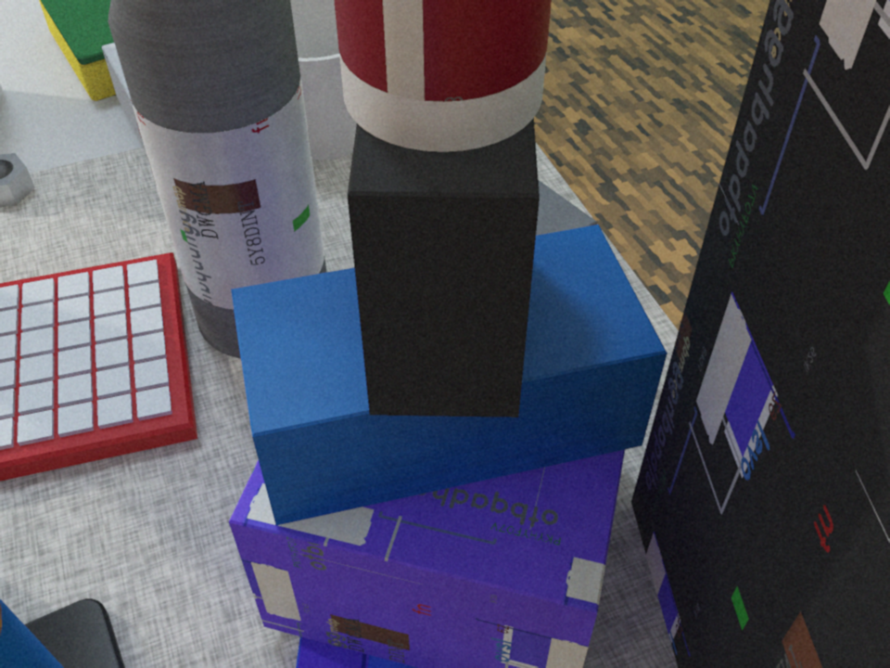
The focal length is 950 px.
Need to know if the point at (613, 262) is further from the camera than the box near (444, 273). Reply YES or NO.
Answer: YES
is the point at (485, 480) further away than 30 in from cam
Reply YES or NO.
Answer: NO
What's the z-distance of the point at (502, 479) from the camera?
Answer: 13.6 in
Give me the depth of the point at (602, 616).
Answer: 16.4 in
